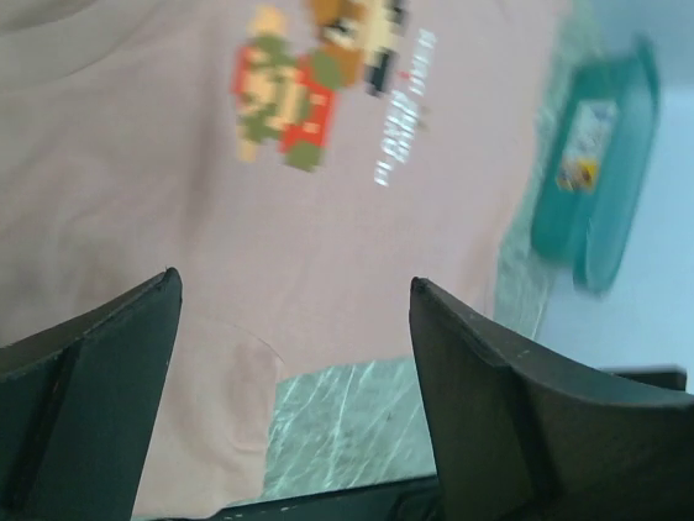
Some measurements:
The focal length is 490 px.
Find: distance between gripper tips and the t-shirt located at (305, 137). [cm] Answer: 20.4 cm
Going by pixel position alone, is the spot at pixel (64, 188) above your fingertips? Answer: yes
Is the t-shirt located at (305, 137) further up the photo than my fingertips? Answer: yes
